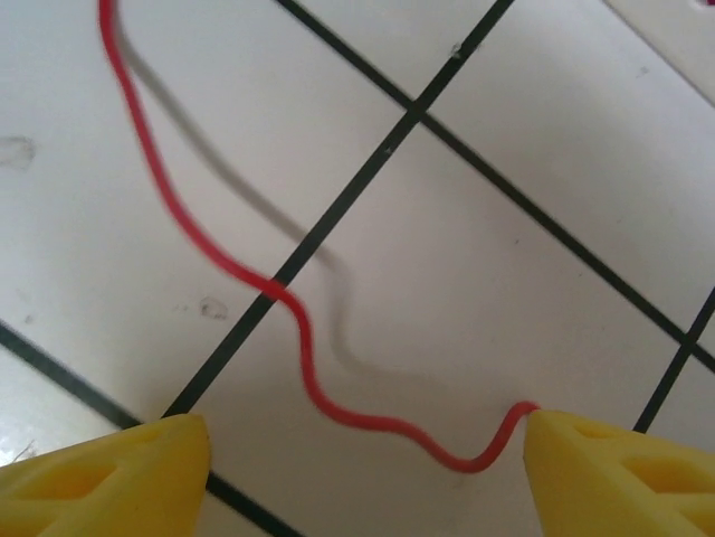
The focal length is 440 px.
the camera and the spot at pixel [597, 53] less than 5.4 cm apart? no
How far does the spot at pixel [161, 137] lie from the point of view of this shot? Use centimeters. 10.1 cm
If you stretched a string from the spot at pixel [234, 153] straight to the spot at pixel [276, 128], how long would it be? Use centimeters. 1.2 cm
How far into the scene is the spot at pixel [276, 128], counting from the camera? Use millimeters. 106 mm
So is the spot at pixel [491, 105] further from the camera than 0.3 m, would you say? no
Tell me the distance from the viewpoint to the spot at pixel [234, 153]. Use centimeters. 10.3 cm
